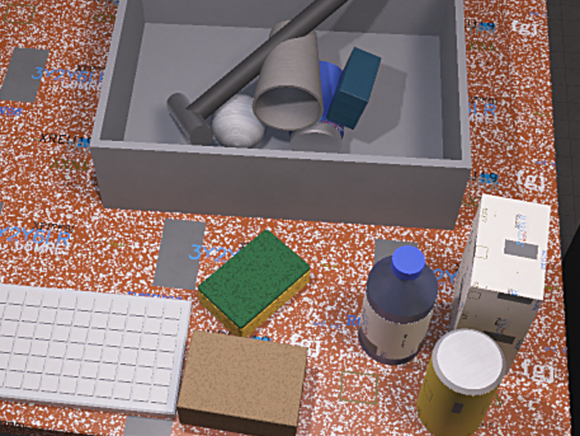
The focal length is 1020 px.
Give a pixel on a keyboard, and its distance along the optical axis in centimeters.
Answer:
[19, 343], 106.2 centimeters

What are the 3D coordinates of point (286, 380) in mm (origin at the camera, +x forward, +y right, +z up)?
(1018, -4, -160)

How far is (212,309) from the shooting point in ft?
3.584

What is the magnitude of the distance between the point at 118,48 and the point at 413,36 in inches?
15.49

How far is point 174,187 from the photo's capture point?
1132 mm

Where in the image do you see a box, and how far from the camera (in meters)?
(503, 272), 0.953 meters

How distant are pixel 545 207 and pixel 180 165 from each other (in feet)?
1.231

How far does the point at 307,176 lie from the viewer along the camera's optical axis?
3.605ft

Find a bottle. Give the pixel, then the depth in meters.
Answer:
[397, 306], 0.984 meters

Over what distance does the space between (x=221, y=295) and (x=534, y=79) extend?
50.1cm

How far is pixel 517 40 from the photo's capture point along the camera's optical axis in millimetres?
1329

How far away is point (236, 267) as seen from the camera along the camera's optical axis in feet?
3.604

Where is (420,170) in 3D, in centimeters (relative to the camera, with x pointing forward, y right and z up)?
(108.0, 13.5, 4.9)

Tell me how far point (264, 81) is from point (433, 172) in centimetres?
20.8

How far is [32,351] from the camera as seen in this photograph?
1.058 metres

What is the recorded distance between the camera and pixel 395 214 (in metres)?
1.151

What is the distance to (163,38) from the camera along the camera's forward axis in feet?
4.318

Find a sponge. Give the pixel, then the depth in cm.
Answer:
(254, 284), 108.8 cm
